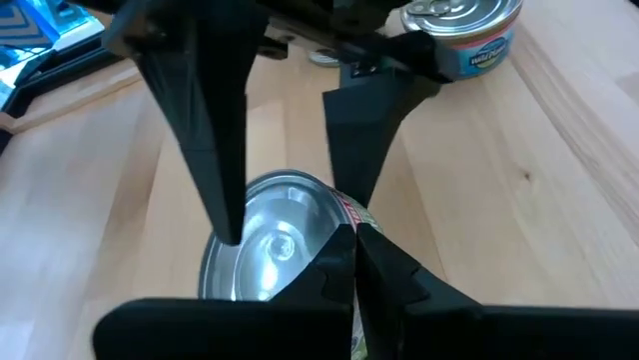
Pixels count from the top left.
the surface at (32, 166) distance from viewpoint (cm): 39
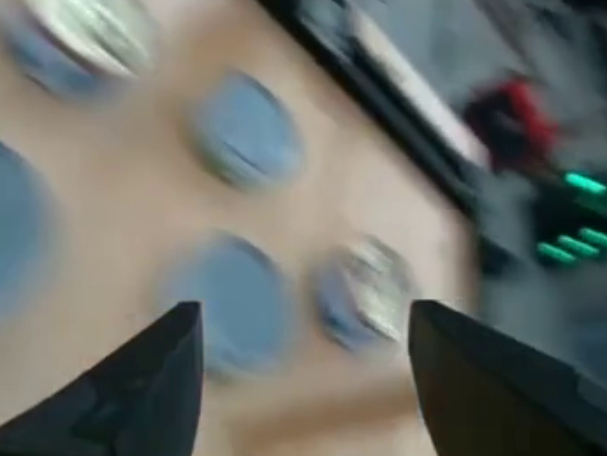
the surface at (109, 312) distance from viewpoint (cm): 32
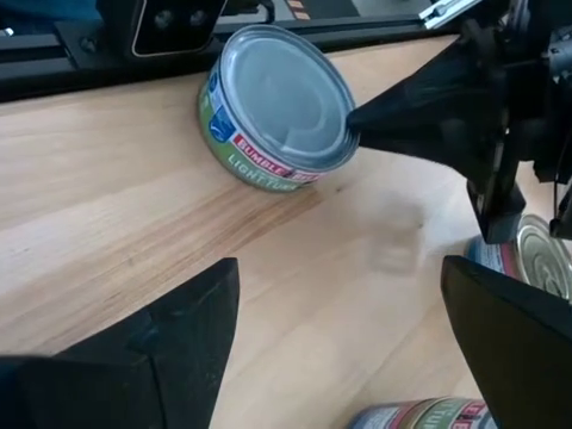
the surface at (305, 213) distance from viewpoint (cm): 22
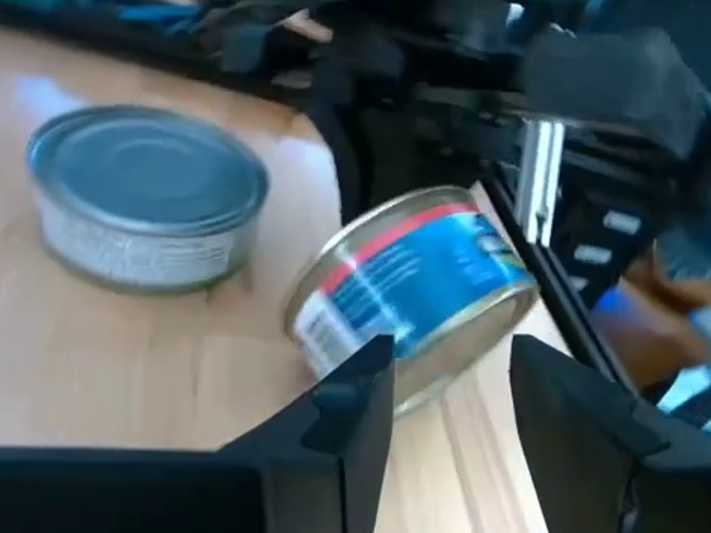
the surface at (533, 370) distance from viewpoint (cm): 9
